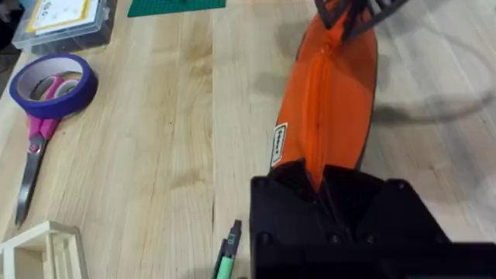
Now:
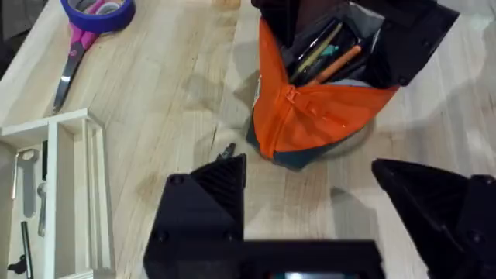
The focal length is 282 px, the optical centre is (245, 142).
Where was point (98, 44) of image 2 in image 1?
[61, 130]
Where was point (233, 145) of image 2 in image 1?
[239, 223]
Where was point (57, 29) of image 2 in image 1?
[14, 123]
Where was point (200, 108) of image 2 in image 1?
[190, 182]
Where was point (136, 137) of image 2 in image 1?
[119, 237]
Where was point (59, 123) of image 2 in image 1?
[16, 248]
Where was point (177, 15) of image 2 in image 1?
[145, 77]
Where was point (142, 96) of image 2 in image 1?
[118, 182]
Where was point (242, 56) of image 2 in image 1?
[227, 106]
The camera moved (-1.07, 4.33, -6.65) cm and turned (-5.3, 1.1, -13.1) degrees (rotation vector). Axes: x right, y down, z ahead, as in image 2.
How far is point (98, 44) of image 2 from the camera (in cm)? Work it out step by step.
Match in image 1: (61, 130)
Lens distortion: small
With the camera's turn undone = (61, 130) rotated by (5.3, -1.1, 13.1) degrees = (61, 60)
Parallax in x = 61 - 98 = -37 px
Pixels from centre = 61 - 245 = -184 px
Depth = (focal length × move right - pixels from centre × move ahead) / parallax = (282 × (-1.07) - (-184) × (-6.65)) / (-37) = (-301.74 - 1223.6) / (-37) = -1525.34 / (-37) = 41.2 cm
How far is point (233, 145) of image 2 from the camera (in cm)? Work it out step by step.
Match in image 1: (239, 223)
Lens distortion: small
With the camera's turn undone = (239, 223) rotated by (5.3, -1.1, 13.1) degrees = (219, 192)
Parallax in y = 192 - 145 = 47 px
Pixels from centre = 192 - 142 = 50 px
Depth = (focal length × move down - pixels from centre × move ahead) / parallax = (282 × 4.33 - 50 × (-6.65)) / 47 = (1221.06 - (-332.5)) / 47 = 1553.56 / 47 = 33.1 cm
